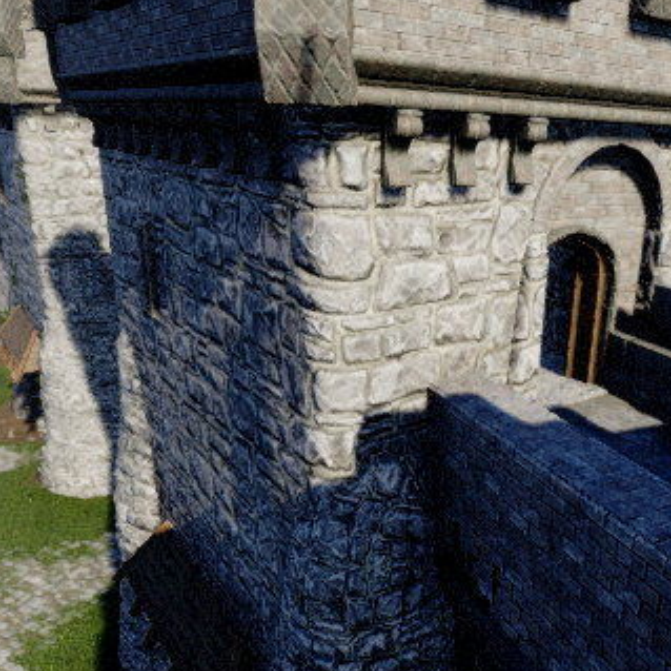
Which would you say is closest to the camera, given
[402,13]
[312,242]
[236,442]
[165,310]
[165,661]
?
[402,13]

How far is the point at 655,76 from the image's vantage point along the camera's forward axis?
901cm

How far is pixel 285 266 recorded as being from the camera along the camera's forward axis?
8.54 meters

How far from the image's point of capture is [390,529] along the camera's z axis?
8741 mm

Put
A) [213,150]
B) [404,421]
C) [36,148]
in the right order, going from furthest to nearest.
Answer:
1. [36,148]
2. [213,150]
3. [404,421]

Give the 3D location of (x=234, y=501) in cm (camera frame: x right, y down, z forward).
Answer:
(-161, 283, 1171)

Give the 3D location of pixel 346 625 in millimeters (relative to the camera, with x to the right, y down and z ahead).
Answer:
(178, 3844, 8837)

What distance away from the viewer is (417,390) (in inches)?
351

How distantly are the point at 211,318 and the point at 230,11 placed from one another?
16.0 feet

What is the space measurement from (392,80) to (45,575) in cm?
2094

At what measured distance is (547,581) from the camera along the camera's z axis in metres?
6.73

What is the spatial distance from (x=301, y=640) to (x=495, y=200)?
6448 mm

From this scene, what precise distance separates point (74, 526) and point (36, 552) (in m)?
1.59

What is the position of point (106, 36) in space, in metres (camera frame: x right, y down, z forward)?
(-3.49, -4.70, 11.72)

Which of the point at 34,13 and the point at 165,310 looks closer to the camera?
the point at 165,310

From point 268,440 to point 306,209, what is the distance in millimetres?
3662

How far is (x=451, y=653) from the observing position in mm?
9921

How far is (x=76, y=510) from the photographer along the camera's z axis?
86.0 feet

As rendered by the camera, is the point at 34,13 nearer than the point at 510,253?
No

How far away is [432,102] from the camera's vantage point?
7412 millimetres

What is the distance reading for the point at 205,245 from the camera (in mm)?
10859

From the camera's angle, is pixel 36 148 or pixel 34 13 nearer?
pixel 34 13

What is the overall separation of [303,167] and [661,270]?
665 cm
